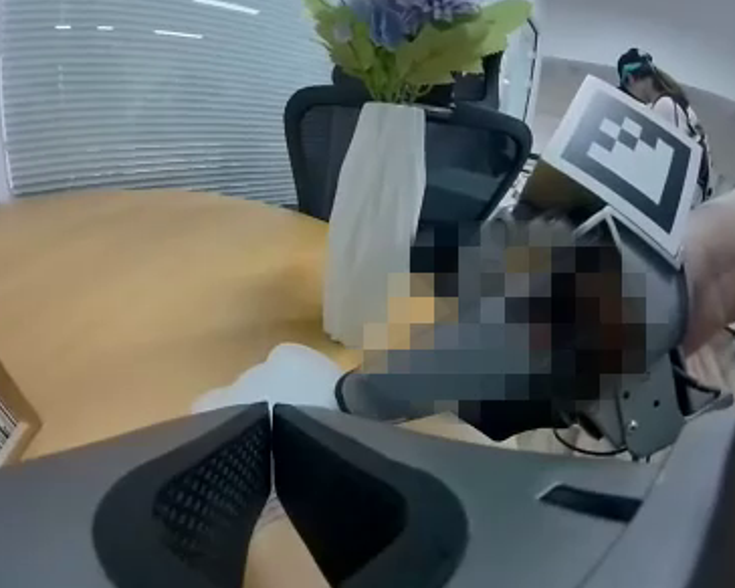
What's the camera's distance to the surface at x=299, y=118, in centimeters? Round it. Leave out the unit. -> 53
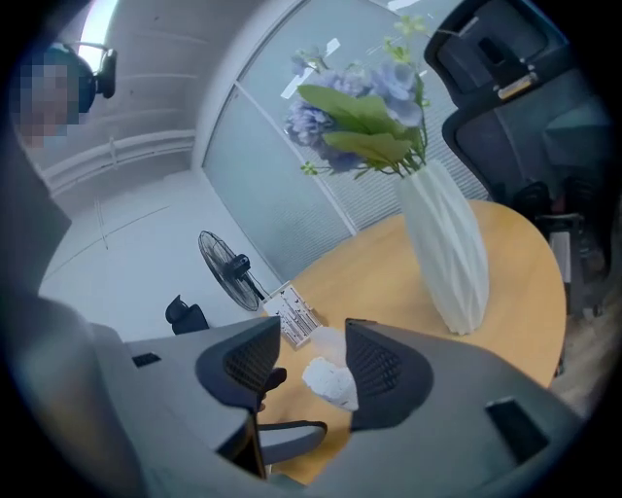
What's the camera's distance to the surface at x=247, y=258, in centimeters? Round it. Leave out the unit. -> 120
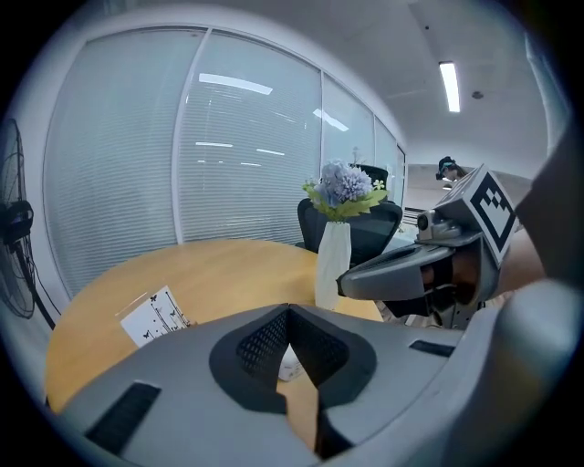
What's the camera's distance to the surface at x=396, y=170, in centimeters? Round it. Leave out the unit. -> 242
